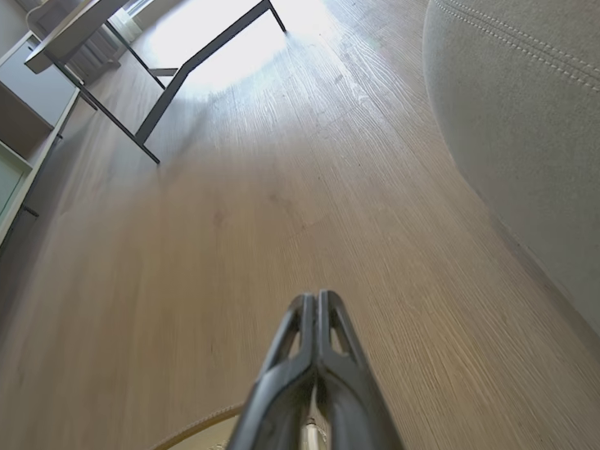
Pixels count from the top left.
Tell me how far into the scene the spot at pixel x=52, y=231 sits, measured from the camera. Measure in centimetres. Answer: 163.9 centimetres
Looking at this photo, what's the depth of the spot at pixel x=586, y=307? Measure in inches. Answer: 12.6 inches
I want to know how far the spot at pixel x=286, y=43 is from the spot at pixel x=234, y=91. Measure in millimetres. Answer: 250 millimetres
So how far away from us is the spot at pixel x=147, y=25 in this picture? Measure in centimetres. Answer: 311.6 centimetres
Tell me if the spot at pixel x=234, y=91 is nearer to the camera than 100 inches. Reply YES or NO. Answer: YES
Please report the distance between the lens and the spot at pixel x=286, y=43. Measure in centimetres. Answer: 145.4 centimetres
